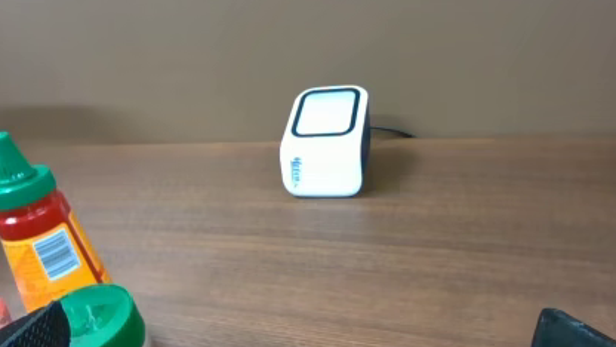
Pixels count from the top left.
> What depth does the camera see point (404, 138) at?
63.1 centimeters.
> Is point (30, 34) less than 40 centimeters out from the lens?
No.
> camera to point (77, 175) distance pls
70.0 centimeters.
